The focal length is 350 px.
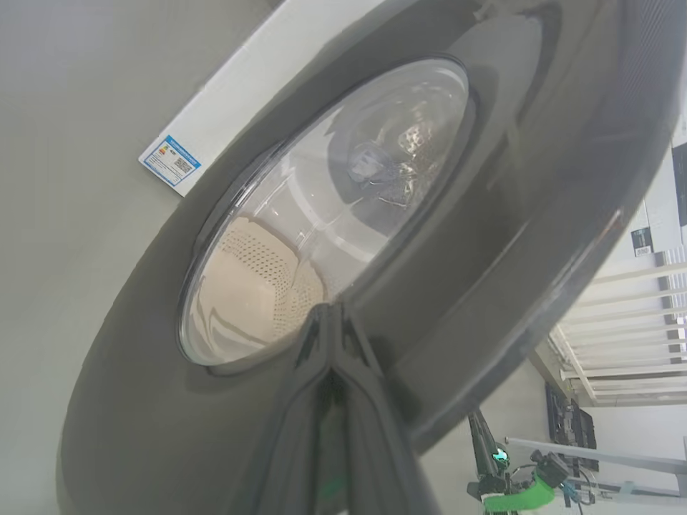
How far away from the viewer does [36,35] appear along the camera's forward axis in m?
0.556

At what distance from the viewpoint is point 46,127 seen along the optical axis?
54.1 cm

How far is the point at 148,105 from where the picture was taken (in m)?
0.677

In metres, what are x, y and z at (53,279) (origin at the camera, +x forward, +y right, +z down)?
(0.502, -0.426, 0.032)

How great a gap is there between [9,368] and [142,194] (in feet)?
1.085

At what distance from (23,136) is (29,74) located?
0.385 feet

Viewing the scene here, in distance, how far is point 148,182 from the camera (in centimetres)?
64.6

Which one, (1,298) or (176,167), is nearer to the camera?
(1,298)

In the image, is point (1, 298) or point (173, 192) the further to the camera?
point (173, 192)

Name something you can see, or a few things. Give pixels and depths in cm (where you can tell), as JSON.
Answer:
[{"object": "white railing", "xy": [642, 322]}, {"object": "blue sticker", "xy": [170, 161], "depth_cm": 61.1}]

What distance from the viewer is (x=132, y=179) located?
625 mm

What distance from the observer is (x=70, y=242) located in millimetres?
531

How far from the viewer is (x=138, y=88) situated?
66.9cm

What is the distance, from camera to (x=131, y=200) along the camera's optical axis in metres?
0.614

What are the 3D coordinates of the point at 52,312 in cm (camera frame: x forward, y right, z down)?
(49.2, -41.8, 8.0)

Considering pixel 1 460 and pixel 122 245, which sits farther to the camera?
pixel 122 245

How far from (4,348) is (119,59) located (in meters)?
0.547

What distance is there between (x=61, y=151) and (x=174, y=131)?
0.619 feet
